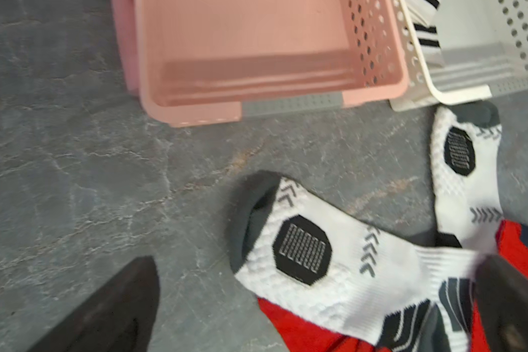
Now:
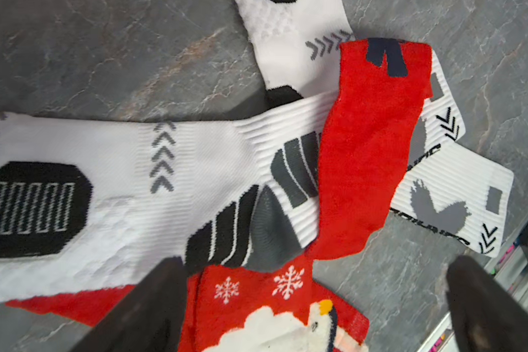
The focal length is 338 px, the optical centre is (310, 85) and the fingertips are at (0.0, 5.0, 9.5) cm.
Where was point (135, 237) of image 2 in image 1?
[347, 299]
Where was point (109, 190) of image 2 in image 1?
[339, 258]
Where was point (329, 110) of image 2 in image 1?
[480, 266]
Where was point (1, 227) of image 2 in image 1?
[289, 253]
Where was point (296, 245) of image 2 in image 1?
out of view
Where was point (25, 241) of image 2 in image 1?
[297, 268]
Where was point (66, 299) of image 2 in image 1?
[298, 323]
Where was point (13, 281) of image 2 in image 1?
[285, 291]
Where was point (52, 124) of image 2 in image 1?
[317, 200]
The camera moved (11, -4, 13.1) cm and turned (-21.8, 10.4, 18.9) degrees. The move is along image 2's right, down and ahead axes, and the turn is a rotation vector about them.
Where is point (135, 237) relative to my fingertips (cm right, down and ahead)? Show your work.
Same point in image 1: (347, 299)
Lens distortion: small
With the camera's turn undone = (347, 299) rotated by (21.8, -10.4, -18.9) degrees = (323, 138)
Disparity in x = 323 - 135 = 188 px
Pixels from centre = 323 - 310 = 13 px
Depth = (focal length × move right - pixels from centre × move ahead) / disparity = (338 × 11 - 13 × 13.1) / 188 = (3718 - 170.3) / 188 = 3547.7 / 188 = 18.9 cm
Right of the camera ≈ -9.8 cm
Down from the camera ≈ 7.9 cm
From the fingertips = (right, down, depth) - fingertips = (-9.8, 7.9, 18.9) - (0.0, 5.0, 9.5) = (-9.8, 2.9, 9.4) cm
If I closed now, would that point be between the fingertips? no
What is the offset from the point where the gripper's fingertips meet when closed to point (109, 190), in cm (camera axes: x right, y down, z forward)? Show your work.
Same point in image 1: (339, 258)
Lens distortion: small
With the camera's turn undone = (339, 258) rotated by (21.8, -10.4, -18.9) degrees = (307, 111)
Disparity in x = 307 - 109 = 198 px
Pixels from centre = 307 - 310 = -3 px
Depth = (focal length × move right - pixels from centre × move ahead) / disparity = (338 × 11 - (-3) × 13.1) / 198 = (3718 - (-39.3)) / 198 = 3757.3 / 198 = 19.0 cm
Right of the camera ≈ -11.3 cm
Down from the camera ≈ 5.5 cm
From the fingertips = (right, down, depth) - fingertips = (-11.3, 5.5, 19.0) - (0.0, 5.0, 9.5) = (-11.3, 0.5, 9.5) cm
If I closed now, would that point be between the fingertips? no
